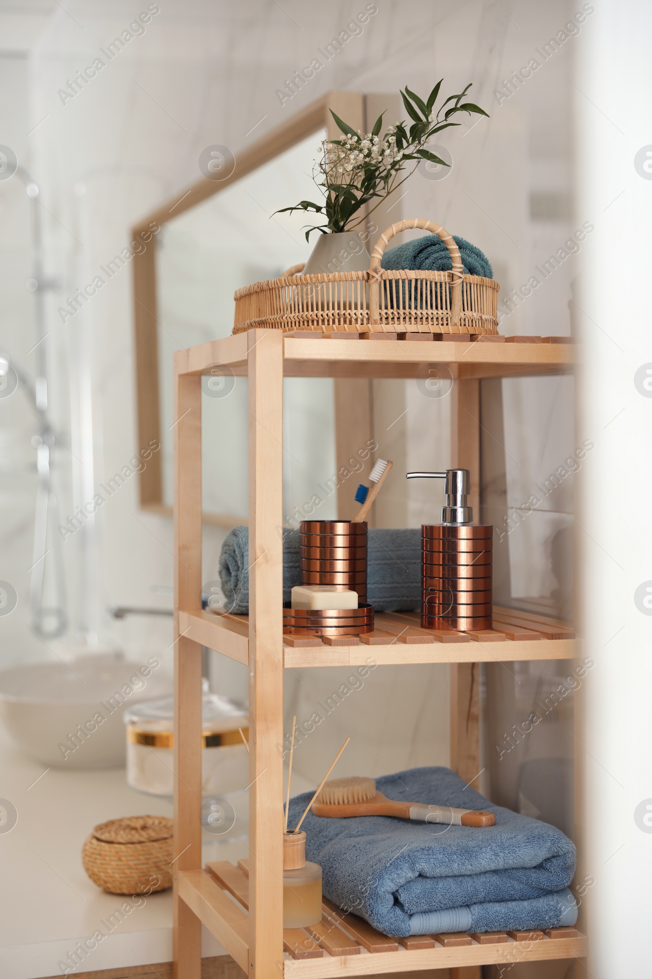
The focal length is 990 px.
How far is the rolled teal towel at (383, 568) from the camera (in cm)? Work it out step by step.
Edge pixels: (218, 568), (419, 568)
Real span across the view ≈ 23.3 cm
Span in the image = 419 − 218 = 201 px
Depth = focal length × real span ÷ span in the image = 990 × 23.3 ÷ 201 = 114.8 cm
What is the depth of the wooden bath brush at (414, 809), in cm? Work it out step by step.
Edge pixels: (312, 803), (495, 816)
Real span across the view ≈ 21.0 cm
Span in the image = √((495 − 312)² + (816 − 803)²) = 183 px
Depth = focal length × real span ÷ span in the image = 990 × 21.0 ÷ 183 = 113.6 cm
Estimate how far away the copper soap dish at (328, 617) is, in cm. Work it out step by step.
Edge pixels: (282, 623), (374, 618)
Real span across the view ≈ 8.9 cm
Span in the image = √((374 − 282)² + (623 − 618)²) = 92 px
Depth = focal length × real span ÷ span in the image = 990 × 8.9 ÷ 92 = 95.8 cm
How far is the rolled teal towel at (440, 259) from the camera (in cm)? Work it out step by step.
Edge pixels: (382, 254), (490, 264)
Real span across the view ≈ 11.0 cm
Span in the image = √((490 − 382)² + (264 − 254)²) = 108 px
Depth = focal length × real span ÷ span in the image = 990 × 11.0 ÷ 108 = 100.8 cm
